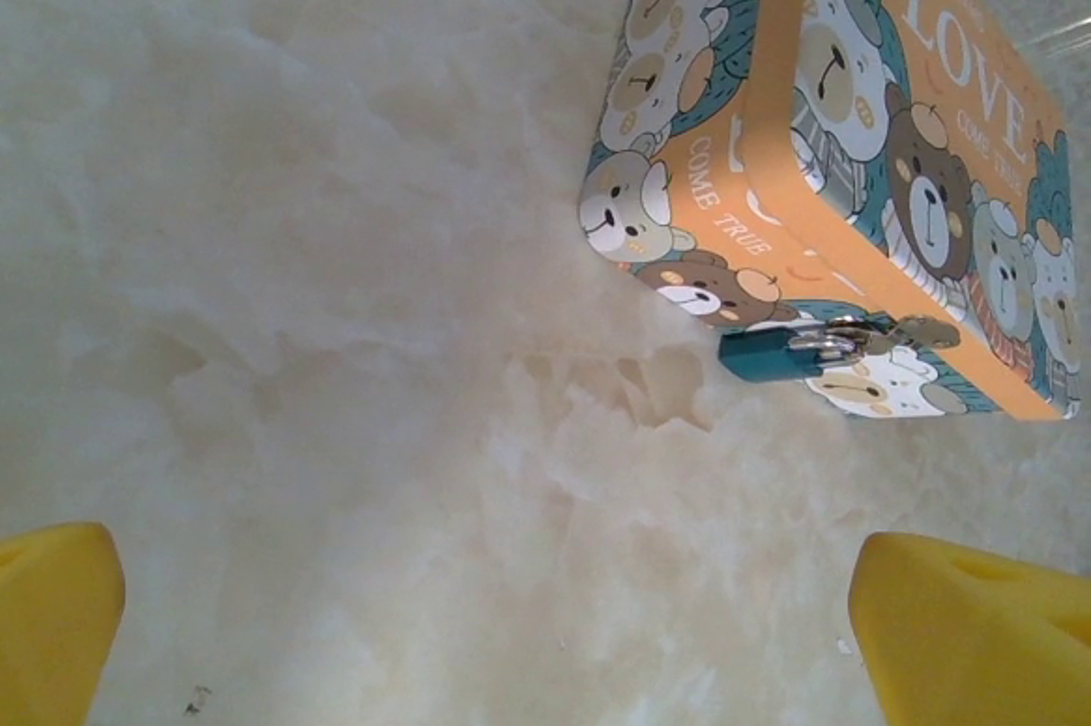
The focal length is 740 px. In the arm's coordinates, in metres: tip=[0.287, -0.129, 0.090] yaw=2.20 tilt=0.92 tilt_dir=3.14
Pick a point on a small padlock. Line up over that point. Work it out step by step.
Small padlock: pixel (788, 350)
Spot straight below the gripper: (259, 531)
Offset right in the image: about 0.156 m
Offset up in the image: about 0.051 m
Image right, in the arm's axes = (cos(yaw), sin(yaw)) = (cos(2.20), sin(2.20)) = (-0.589, 0.808)
Image up, in the arm's axes = (-sin(yaw), cos(yaw)) = (-0.808, -0.589)
Move = offset right * image right + offset up * image up = 0.156 * (-0.589, 0.808) + 0.051 * (-0.808, -0.589) = (-0.133, 0.096) m
New position = tip + move = (0.287, -0.129) + (-0.133, 0.096) = (0.154, -0.033) m
Length of the move = sqrt((-0.133)^2 + 0.096^2) = 0.164 m
Lined up before the move (within 0.02 m)? 0.164 >= 0.02, so no
